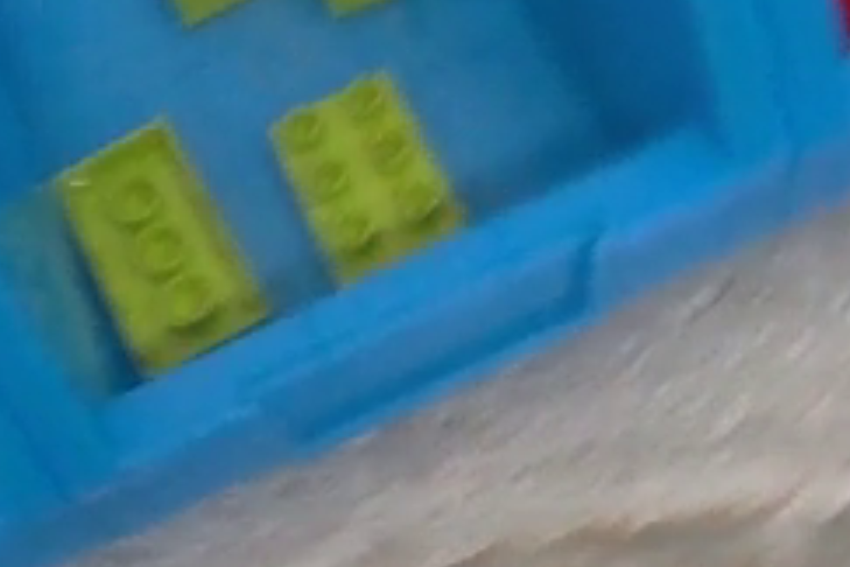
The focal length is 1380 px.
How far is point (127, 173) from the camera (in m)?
0.34
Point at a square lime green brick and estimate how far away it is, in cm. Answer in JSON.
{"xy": [365, 180], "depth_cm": 32.4}
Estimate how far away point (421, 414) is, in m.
0.31
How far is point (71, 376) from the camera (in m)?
0.26
